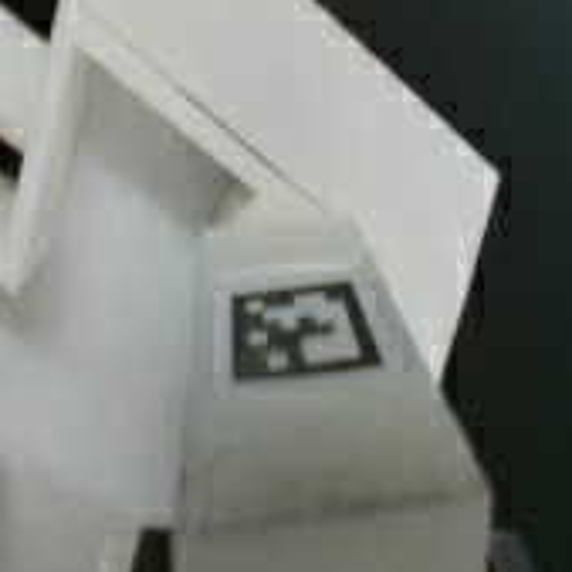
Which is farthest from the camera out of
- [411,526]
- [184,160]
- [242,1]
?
[184,160]

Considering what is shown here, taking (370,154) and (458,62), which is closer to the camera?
(370,154)

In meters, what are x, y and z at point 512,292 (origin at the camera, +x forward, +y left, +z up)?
(0.152, -0.064, -0.001)

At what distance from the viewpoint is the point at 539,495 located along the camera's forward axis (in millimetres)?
163

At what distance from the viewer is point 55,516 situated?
0.461 ft

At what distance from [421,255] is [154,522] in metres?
0.081

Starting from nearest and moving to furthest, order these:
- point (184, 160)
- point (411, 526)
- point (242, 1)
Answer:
point (411, 526)
point (242, 1)
point (184, 160)

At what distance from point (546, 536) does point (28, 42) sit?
16.0cm

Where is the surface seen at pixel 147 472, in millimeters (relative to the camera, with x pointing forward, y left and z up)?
(142, 37, -28)

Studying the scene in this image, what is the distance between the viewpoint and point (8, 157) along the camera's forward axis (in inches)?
5.00

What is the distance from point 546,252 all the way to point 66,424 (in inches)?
5.24

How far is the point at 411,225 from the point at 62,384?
0.089 m

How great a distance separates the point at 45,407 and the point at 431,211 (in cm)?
9.9

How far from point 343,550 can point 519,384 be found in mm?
112

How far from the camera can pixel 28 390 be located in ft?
0.443

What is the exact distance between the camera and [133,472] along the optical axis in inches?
5.59

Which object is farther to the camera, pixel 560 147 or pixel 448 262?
pixel 560 147

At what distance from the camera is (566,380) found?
15.9 cm

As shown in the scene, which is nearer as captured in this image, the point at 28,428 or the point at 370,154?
the point at 370,154

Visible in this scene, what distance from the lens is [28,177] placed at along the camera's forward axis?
104 millimetres

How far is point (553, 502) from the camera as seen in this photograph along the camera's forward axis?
16.4cm

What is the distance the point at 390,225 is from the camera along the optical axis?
0.114 meters

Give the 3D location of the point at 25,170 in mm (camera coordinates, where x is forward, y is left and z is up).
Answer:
(104, 51, 13)
